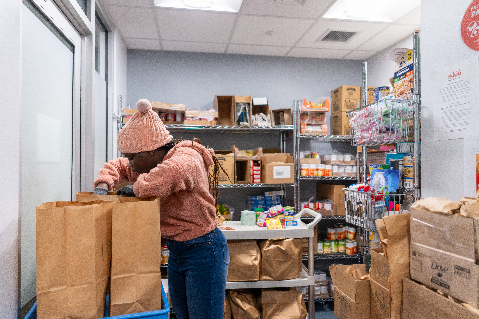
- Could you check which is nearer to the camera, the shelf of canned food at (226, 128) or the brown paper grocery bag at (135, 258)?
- The brown paper grocery bag.
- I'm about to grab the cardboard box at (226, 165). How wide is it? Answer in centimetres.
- 29.7 centimetres.
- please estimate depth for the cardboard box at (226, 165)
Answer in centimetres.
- 312.4 centimetres.
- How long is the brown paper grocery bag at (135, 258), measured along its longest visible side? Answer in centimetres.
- 40.4 centimetres.
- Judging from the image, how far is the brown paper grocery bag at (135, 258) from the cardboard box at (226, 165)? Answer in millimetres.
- 1894 millimetres.
